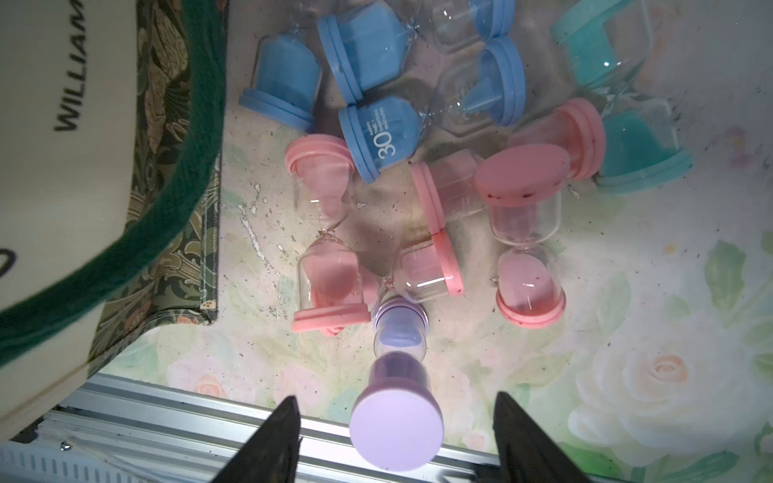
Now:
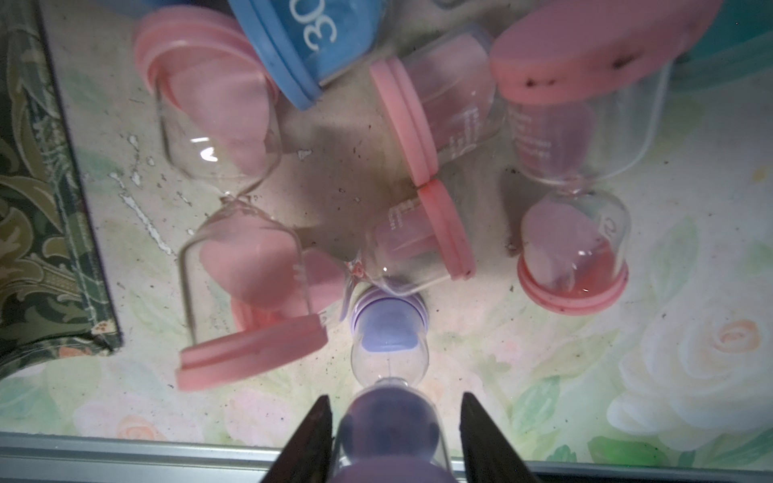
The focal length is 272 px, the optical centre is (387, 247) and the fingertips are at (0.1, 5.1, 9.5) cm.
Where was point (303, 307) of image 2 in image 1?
[358, 298]
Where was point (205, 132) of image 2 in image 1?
[317, 196]
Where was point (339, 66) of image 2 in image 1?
[393, 165]
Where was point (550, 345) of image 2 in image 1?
[522, 358]
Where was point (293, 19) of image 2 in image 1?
[374, 145]
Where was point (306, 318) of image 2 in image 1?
[361, 304]
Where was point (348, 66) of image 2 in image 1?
[397, 163]
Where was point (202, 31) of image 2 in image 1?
[326, 146]
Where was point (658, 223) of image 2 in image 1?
[599, 275]
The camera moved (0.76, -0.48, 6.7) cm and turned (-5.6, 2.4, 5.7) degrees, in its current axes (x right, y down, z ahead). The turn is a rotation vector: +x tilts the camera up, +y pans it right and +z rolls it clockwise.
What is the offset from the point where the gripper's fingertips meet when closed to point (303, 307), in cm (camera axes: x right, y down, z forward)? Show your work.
Same point in image 1: (358, 298)
Lens distortion: small
With the camera's turn undone = (358, 298) rotated by (5.6, -2.4, -5.7) degrees = (351, 274)
Parallax in x = 351 - 303 = 48 px
Pixels from centre = 351 - 387 = -36 px
Depth = (focal length * move right - pixels from centre * move ahead) / parallax = (272 * 0.76 - (-36) * 6.7) / 48 = (206.72 - (-241.2)) / 48 = 447.92 / 48 = 9.3 cm
Right of the camera ≈ -2.9 cm
Down from the camera ≈ 1.9 cm
Offset = (right, down, depth) - fingertips = (-2.9, 1.9, 9.3) - (0.1, 5.1, 9.5) = (-3.0, -3.2, -0.2) cm
Between the fingers? no
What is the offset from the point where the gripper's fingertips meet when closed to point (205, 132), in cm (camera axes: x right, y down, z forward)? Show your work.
Same point in image 1: (317, 196)
Lens distortion: small
With the camera's turn undone = (317, 196) rotated by (5.6, -2.4, -5.7) degrees = (297, 175)
Parallax in x = 297 - 205 = 92 px
Pixels from centre = 297 - 387 = -90 px
Depth = (focal length * move right - pixels from centre * move ahead) / parallax = (272 * 0.76 - (-90) * 6.7) / 92 = (206.72 - (-603)) / 92 = 809.72 / 92 = 8.8 cm
Right of the camera ≈ -5.9 cm
Down from the camera ≈ -3.5 cm
Offset = (right, down, depth) - fingertips = (-5.9, -3.5, 8.8) - (0.1, 5.1, 9.5) = (-6.0, -8.6, -0.7) cm
Between the fingers? no
